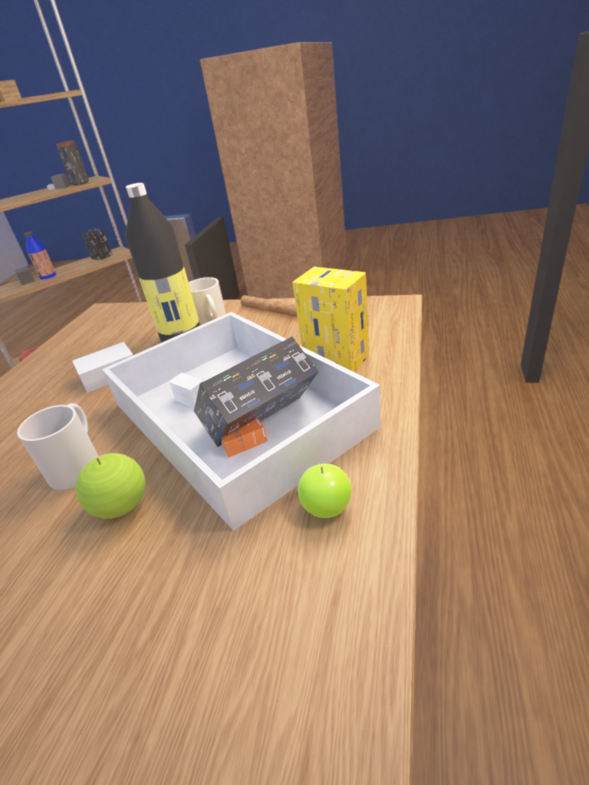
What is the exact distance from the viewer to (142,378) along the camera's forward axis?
32.25 inches

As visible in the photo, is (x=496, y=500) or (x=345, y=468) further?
(x=496, y=500)

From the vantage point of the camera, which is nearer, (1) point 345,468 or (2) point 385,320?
(1) point 345,468

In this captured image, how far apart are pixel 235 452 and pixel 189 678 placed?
0.968 ft

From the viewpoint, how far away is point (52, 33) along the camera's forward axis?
3.375 meters

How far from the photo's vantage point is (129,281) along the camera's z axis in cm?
368.0

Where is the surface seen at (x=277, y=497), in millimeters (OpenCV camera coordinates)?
(-22, 133, 588)

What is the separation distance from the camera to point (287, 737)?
15.00 inches

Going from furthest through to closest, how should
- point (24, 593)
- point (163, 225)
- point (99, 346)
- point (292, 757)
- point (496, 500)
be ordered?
point (496, 500) > point (99, 346) > point (163, 225) > point (24, 593) > point (292, 757)

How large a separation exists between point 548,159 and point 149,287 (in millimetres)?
3886

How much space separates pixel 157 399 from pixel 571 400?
5.565 ft

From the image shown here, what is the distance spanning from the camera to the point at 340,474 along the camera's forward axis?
0.538 m

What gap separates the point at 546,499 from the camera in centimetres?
148.1

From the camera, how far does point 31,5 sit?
329.0 centimetres

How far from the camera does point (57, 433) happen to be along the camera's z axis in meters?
0.613

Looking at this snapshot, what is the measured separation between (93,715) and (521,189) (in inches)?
170.85

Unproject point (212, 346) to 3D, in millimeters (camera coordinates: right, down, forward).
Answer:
(-156, -89, 887)
